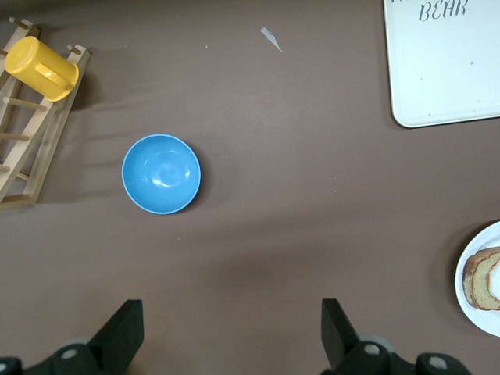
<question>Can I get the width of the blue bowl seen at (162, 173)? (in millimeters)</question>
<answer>135 millimeters</answer>
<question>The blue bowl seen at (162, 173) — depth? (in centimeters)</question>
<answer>55.1 centimeters</answer>
